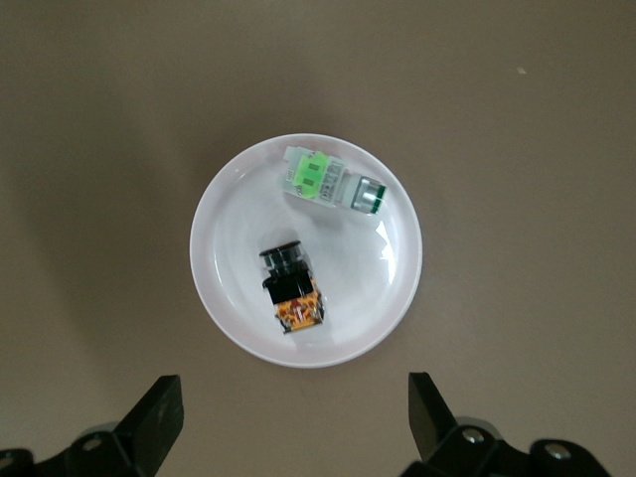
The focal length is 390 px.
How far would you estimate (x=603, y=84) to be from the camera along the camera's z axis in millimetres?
291

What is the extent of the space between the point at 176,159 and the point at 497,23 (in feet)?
0.920

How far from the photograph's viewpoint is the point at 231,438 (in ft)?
1.098

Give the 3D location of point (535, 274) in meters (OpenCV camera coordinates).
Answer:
(0.170, 0.028, 0.303)

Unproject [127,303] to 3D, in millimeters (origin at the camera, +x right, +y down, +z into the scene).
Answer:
(-170, 56, 338)

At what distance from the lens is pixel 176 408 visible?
0.144m

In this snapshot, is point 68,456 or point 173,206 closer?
point 68,456

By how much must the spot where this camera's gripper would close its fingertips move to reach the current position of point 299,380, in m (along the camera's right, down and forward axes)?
(-0.007, 0.059, 0.163)

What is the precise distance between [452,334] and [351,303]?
0.282 feet

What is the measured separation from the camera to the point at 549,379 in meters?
0.306

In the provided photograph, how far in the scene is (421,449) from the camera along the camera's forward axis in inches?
5.05

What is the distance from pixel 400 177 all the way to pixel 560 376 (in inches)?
8.04

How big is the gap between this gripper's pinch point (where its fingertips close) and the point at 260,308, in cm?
16.5

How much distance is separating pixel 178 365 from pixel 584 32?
1.393 ft

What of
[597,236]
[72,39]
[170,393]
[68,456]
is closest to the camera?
[68,456]

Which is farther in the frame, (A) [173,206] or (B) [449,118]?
(A) [173,206]

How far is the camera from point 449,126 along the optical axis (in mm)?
304

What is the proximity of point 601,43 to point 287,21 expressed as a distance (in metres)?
0.243

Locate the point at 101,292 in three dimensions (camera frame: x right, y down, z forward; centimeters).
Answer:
(-19.4, 4.7, 33.9)

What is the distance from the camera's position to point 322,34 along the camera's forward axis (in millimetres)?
309

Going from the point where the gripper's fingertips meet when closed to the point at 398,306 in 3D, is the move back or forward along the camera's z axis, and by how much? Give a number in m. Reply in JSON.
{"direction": "forward", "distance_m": 0.139}

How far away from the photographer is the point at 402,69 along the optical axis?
0.305 metres

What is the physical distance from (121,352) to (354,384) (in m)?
0.207

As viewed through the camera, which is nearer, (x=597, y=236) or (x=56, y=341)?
(x=597, y=236)

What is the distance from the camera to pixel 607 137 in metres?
0.292

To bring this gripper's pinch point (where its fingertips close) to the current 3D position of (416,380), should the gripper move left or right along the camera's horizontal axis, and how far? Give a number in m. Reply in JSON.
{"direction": "right", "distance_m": 0.046}

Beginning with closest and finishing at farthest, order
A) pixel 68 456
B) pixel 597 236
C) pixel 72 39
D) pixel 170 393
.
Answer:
1. pixel 68 456
2. pixel 170 393
3. pixel 597 236
4. pixel 72 39
